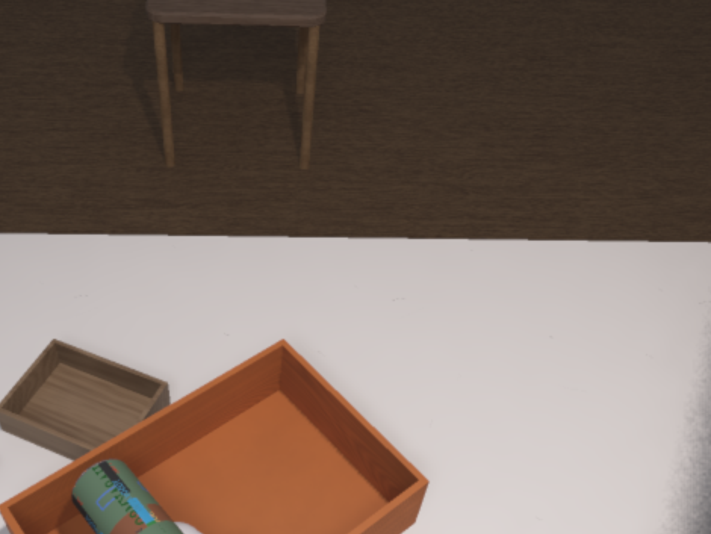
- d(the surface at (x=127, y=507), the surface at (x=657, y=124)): 239.2cm.
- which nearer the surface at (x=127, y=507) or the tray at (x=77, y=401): The surface at (x=127, y=507).
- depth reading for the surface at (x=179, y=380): 82.2cm.
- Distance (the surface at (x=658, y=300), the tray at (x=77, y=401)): 67.0cm.
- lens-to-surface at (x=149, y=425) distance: 69.5cm.
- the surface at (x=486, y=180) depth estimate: 235.5cm.
